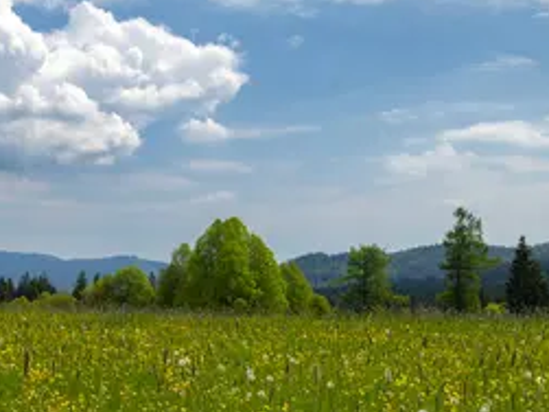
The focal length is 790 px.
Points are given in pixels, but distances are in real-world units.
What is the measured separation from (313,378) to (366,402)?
1.28m

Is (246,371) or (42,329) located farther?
(42,329)

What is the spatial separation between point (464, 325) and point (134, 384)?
11076 millimetres

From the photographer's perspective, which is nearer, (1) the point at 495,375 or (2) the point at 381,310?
(1) the point at 495,375

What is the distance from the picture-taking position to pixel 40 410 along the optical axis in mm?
6744

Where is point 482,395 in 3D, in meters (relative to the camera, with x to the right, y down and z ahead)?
(2.17, 2.02, 8.57)

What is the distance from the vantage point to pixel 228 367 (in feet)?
33.0

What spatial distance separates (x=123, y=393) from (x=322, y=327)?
9.23m

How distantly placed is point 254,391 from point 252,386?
1.03ft

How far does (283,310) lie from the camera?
23526mm

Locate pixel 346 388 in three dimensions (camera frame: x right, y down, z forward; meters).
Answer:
(0.78, 2.02, 8.68)

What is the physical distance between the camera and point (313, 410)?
7495 millimetres

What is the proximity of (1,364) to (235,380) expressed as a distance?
2.88 metres

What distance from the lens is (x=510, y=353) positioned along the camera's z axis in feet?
39.3

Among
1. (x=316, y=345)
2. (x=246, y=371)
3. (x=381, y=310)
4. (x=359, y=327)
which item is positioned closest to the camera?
(x=246, y=371)

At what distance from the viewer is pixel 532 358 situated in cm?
1193

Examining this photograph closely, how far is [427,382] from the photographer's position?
30.4 feet

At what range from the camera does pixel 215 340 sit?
13.2 meters

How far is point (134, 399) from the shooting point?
7.64 m

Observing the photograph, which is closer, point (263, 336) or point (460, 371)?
point (460, 371)

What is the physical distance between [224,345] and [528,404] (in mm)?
5510

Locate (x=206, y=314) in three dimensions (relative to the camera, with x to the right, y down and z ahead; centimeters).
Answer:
(-179, 287, 2041)

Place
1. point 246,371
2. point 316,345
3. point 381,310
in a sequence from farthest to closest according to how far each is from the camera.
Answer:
point 381,310 > point 316,345 > point 246,371
